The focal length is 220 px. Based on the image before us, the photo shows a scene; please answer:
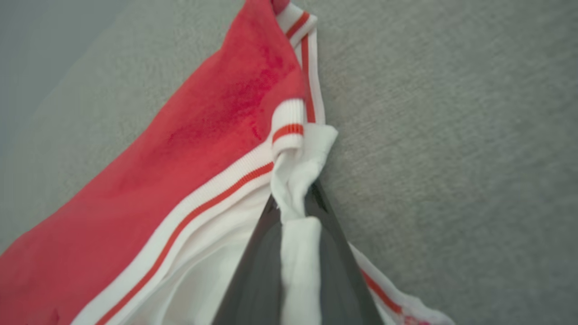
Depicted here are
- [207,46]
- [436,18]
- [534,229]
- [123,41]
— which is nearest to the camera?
[534,229]

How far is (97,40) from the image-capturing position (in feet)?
0.63

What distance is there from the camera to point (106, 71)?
173 mm

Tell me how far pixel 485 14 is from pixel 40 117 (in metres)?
0.36

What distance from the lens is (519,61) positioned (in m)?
0.07

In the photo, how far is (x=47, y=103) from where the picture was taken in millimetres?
218

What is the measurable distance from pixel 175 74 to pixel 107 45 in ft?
0.35

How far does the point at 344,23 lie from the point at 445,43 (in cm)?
4.5

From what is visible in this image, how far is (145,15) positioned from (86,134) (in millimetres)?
102

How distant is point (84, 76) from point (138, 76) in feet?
0.30

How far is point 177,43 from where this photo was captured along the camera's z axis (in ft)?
0.46

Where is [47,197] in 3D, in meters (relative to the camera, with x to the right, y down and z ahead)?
(-0.203, 0.029, 0.178)

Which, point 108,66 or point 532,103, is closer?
point 532,103

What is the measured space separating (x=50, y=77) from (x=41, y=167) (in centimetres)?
11.4

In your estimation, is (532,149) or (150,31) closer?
(532,149)

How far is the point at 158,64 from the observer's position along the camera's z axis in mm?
143

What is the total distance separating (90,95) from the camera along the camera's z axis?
176 millimetres

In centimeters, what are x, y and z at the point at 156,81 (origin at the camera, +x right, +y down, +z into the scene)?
(-8.3, -5.1, 13.9)

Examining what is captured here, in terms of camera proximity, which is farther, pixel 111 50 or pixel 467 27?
pixel 111 50

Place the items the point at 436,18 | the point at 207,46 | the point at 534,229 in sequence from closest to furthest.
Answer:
the point at 534,229 < the point at 436,18 < the point at 207,46

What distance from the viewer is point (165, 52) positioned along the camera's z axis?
14.2cm

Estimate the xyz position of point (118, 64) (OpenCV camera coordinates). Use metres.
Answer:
(-0.131, -0.076, 0.166)

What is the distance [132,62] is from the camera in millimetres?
158
